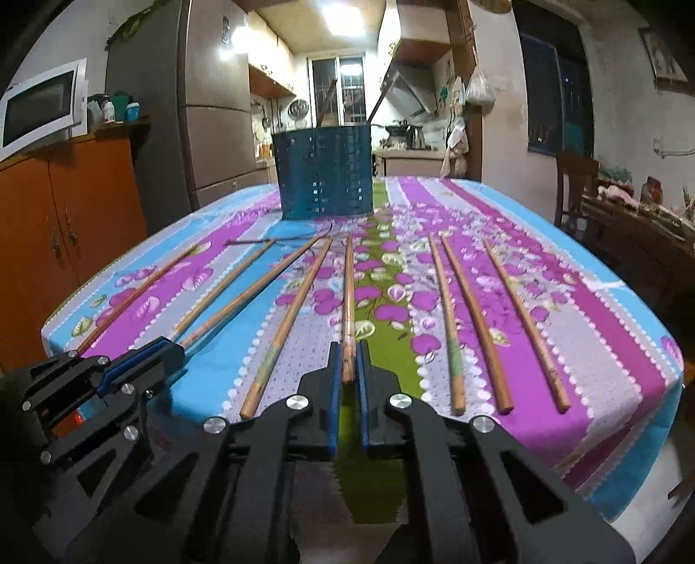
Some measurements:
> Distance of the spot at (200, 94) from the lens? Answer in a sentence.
The spot at (200, 94) has a depth from the camera of 0.730 meters.
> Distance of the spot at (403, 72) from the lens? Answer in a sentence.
The spot at (403, 72) has a depth from the camera of 1.755 meters.
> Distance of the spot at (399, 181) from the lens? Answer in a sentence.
The spot at (399, 181) has a depth from the camera of 0.689 meters.
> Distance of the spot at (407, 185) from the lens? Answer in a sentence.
The spot at (407, 185) has a depth from the camera of 0.616 meters.
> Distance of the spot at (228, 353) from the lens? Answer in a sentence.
The spot at (228, 353) has a depth from the camera of 0.157 meters.
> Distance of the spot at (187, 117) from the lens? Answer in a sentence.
The spot at (187, 117) has a depth from the camera of 0.706 meters.
